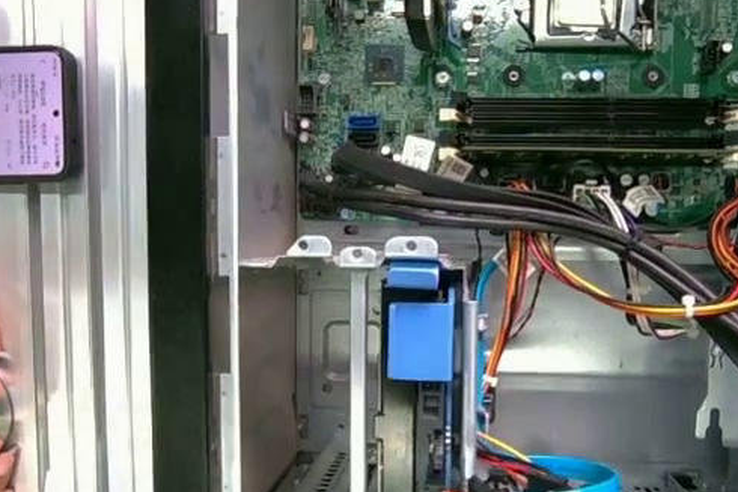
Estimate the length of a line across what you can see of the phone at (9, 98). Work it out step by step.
Physical size ≈ 7.9 cm
Endpoints: (9, 47), (9, 182)
Size in pixels = 182 − 47 = 135 px
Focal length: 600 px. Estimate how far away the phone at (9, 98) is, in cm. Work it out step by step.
Distance from the camera = focal length × physical size / size in pixels = 600 × 7.9 / 135 = 35.1 cm
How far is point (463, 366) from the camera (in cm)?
20.7
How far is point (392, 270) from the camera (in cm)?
19.2
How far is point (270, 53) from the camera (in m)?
0.290
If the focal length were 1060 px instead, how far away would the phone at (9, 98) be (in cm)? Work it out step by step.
Distance from the camera = focal length × physical size / size in pixels = 1060 × 7.9 / 135 = 62.0 cm
